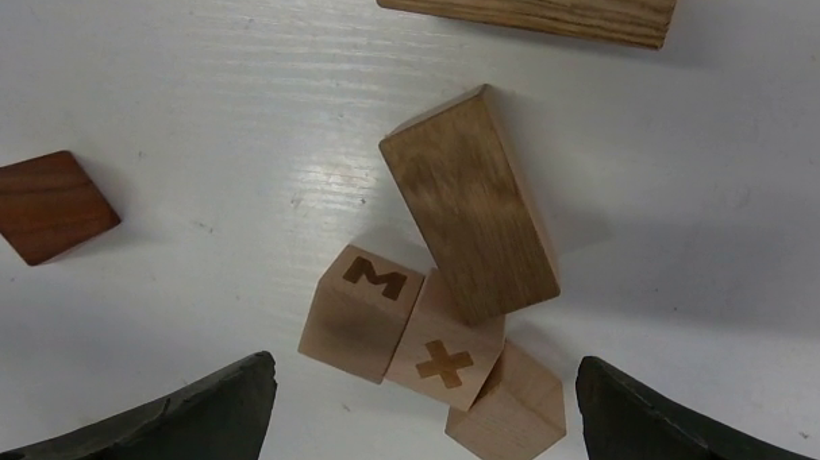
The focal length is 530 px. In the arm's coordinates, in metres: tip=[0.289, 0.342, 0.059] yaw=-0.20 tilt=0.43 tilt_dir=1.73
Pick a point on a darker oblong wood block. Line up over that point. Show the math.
Darker oblong wood block: pixel (56, 211)
Where the gripper would land: (435, 340)
Offset right in the picture ≈ -0.125 m
Offset up in the picture ≈ 0.034 m
Picture right, in the arm's axes = (cos(yaw), sin(yaw)) = (cos(-0.20), sin(-0.20)) = (0.980, -0.199)
Picture up, in the arm's axes = (-sin(yaw), cos(yaw)) = (0.199, 0.980)
Move = offset right × picture right + offset up × picture up = -0.125 × (0.980, -0.199) + 0.034 × (0.199, 0.980) = (-0.116, 0.058) m
Target = tip + move = (0.289, 0.342) + (-0.116, 0.058) = (0.173, 0.400) m
Distance to move = √((-0.116)² + 0.058²) = 0.130 m
Lined up to begin with (within 0.02 m)? 0.130 ≥ 0.02, so no
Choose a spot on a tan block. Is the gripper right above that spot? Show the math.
Tan block: pixel (365, 300)
Where the gripper would land: (435, 340)
Offset right in the picture ≈ -0.021 m
Offset up in the picture ≈ 0.012 m
Picture right, in the arm's axes = (cos(yaw), sin(yaw)) = (cos(-0.20), sin(-0.20)) = (0.980, -0.199)
Picture up, in the arm's axes = (-sin(yaw), cos(yaw)) = (0.199, 0.980)
Move = offset right × picture right + offset up × picture up = -0.021 × (0.980, -0.199) + 0.012 × (0.199, 0.980) = (-0.018, 0.016) m
Target = tip + move = (0.289, 0.342) + (-0.018, 0.016) = (0.271, 0.358) m
Distance to move = √((-0.018)² + 0.016²) = 0.024 m
Lined up (within 0.02 m)? 0.024 ≥ 0.02, so no
